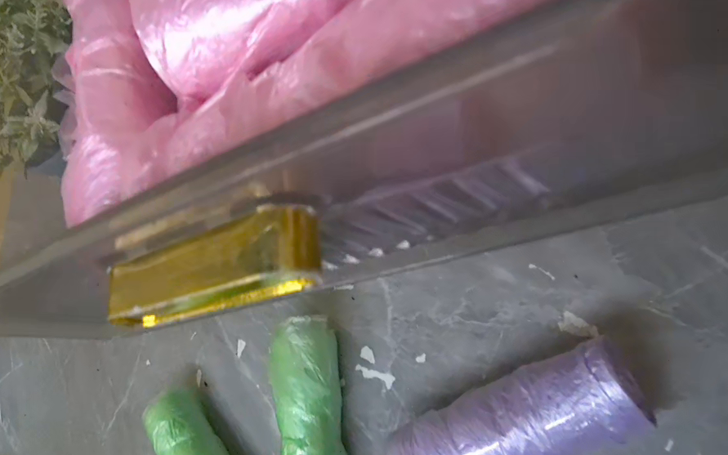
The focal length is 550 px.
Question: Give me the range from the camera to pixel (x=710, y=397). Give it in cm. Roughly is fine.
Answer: About 23 centimetres

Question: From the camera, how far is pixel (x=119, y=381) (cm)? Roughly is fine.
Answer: About 40 centimetres

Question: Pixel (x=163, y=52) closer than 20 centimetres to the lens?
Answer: Yes

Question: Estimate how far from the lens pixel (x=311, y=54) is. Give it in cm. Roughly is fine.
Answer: About 11 centimetres

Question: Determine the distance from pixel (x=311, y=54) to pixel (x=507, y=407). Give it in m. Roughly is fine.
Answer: About 0.17 metres

